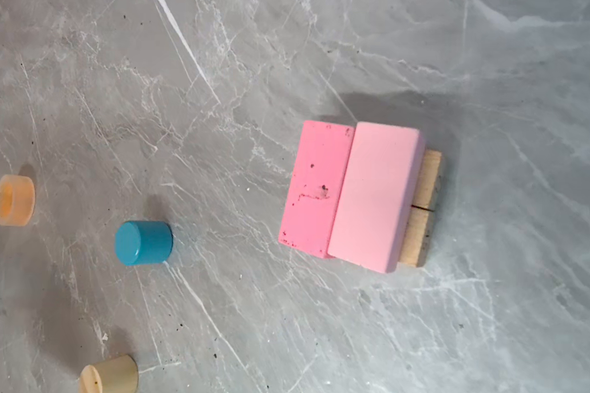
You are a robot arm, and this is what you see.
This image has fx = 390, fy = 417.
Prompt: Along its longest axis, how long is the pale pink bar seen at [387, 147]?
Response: My estimate is 6 cm.

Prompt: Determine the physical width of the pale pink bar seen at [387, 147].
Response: Something like 3 cm.

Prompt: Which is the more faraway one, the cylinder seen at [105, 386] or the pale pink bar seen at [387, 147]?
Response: My answer is the cylinder.

